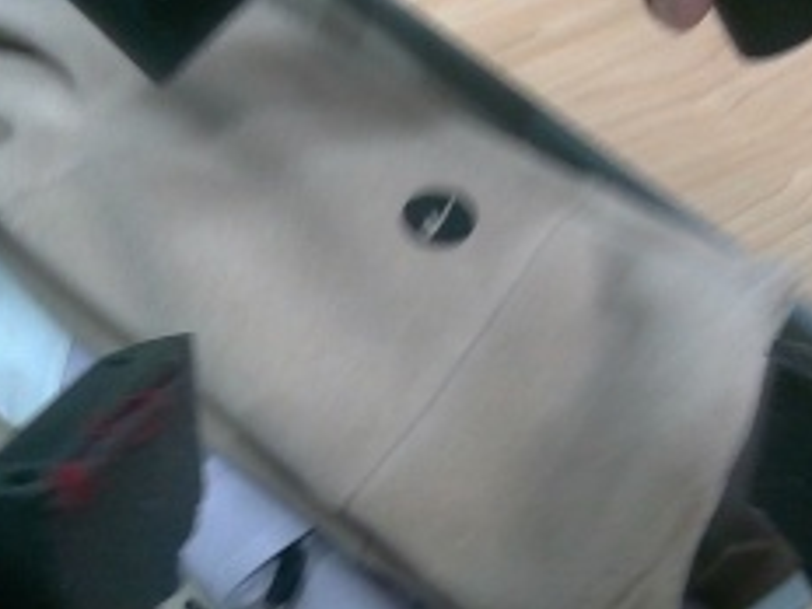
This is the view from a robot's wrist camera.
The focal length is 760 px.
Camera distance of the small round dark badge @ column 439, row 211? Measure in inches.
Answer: 6.0in or so.
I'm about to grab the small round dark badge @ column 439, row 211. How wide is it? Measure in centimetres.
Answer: Just about 1.4cm.
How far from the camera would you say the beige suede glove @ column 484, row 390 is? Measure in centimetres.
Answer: Somewhere near 13.5cm.
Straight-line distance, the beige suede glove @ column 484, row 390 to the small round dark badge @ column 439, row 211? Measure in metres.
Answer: Approximately 0.040m.
